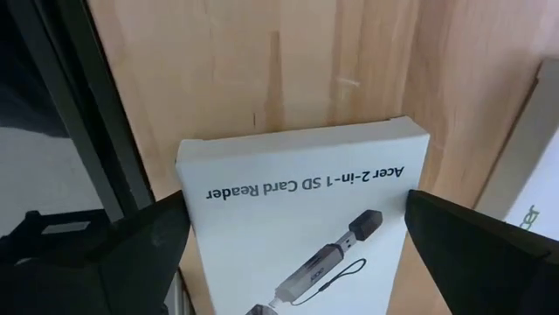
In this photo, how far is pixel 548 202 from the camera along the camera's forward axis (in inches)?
4.96

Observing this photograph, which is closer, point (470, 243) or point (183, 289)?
point (470, 243)

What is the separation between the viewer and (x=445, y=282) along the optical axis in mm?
86

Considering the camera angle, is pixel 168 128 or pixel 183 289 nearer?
pixel 168 128

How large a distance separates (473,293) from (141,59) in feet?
0.380

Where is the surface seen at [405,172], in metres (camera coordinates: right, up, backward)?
(0.045, -0.005, -0.099)

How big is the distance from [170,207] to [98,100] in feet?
0.139

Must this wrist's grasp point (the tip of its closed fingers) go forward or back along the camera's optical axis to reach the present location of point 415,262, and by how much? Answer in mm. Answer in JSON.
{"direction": "forward", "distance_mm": 41}

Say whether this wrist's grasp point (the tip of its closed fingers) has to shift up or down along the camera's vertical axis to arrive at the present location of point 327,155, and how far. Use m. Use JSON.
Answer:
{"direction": "up", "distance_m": 0.019}

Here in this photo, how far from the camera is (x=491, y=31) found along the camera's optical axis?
3.63 inches

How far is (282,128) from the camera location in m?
0.102

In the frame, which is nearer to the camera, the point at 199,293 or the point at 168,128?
the point at 168,128

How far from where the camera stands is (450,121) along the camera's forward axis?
4.24 inches

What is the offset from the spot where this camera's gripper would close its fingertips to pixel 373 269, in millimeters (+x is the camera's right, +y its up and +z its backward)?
(31, -30, -13)

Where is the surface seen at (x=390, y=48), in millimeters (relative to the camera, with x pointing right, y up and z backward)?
(36, 35, -92)

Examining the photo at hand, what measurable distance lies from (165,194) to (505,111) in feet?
0.445

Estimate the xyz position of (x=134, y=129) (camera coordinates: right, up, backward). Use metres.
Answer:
(-0.049, 0.010, -0.097)

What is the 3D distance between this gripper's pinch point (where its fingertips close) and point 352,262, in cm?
3.3

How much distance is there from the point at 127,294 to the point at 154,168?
0.162ft

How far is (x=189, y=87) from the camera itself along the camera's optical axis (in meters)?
0.092

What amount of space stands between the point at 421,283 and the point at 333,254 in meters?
0.085

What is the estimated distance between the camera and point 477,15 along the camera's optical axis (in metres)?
0.089

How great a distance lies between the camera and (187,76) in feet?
0.296

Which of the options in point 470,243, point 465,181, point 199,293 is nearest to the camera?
point 470,243

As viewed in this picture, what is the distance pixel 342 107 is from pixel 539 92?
0.075 meters

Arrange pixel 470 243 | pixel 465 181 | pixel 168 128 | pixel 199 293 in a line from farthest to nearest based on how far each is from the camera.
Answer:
pixel 199 293
pixel 465 181
pixel 168 128
pixel 470 243

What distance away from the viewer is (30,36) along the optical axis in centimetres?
8.0
